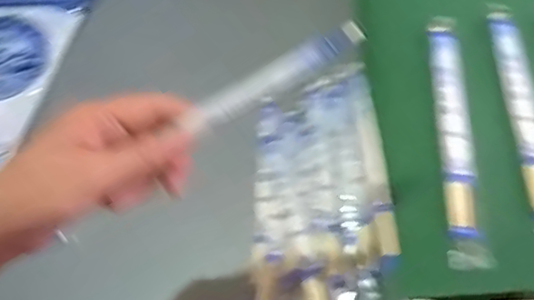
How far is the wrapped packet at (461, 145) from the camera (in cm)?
47.0
